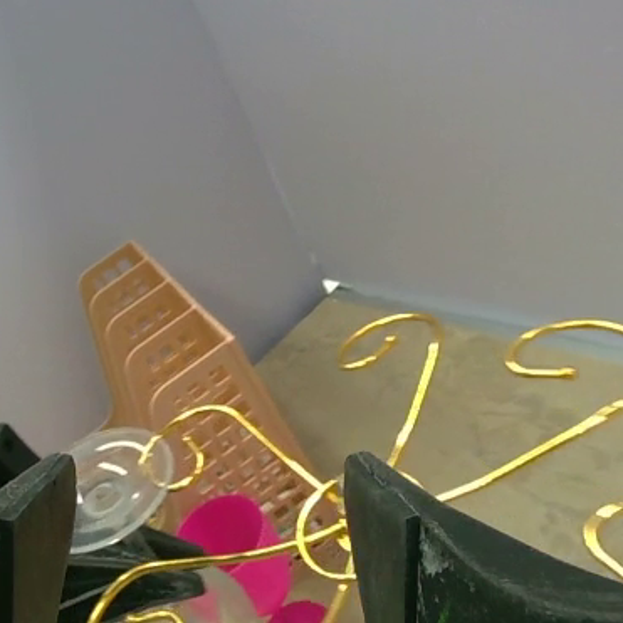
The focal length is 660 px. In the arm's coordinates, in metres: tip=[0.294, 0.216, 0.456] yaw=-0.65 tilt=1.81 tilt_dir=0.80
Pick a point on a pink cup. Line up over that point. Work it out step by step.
Pink cup: pixel (227, 526)
Where the gripper would land: below the image
Error right in the image ≈ -0.138 m
Error up in the image ≈ 0.278 m
Image right, in the arm's axes = (cos(yaw), sin(yaw)) = (cos(-0.65), sin(-0.65)) = (0.796, -0.605)
Image up, in the arm's axes = (-sin(yaw), cos(yaw)) = (0.605, 0.796)
Move = error right · image right + error up · image up = -0.138 · (0.796, -0.605) + 0.278 · (0.605, 0.796) = (0.058, 0.305) m
Goal = tip + move = (0.294, 0.216) + (0.058, 0.305) = (0.352, 0.521) m
Length of the move = √(0.058² + 0.305²) = 0.310 m
Lined up to begin with (within 0.02 m)? 0.310 ≥ 0.02, so no
